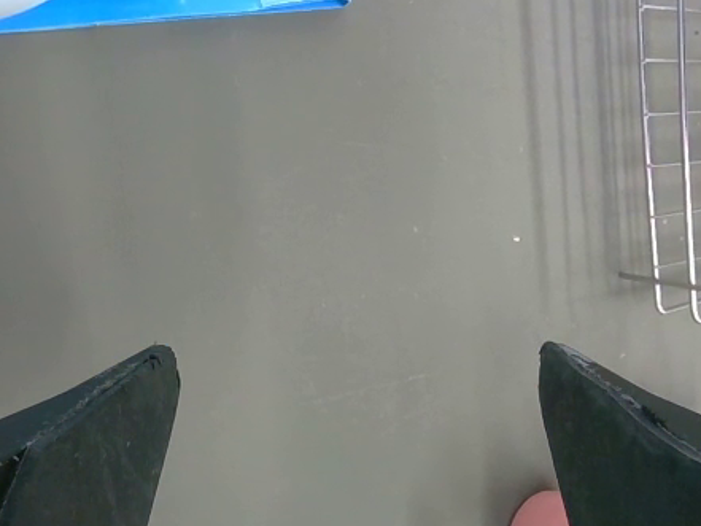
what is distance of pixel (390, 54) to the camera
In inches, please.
Around 12 in.

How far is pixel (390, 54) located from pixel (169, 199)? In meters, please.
Somewhere around 0.13 m.

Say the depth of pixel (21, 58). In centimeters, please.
It's roughly 23 cm from the lens.

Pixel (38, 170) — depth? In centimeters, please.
23 cm from the camera.

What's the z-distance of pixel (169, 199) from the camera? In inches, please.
Looks like 10 in.

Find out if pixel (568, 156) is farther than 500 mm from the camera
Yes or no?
No

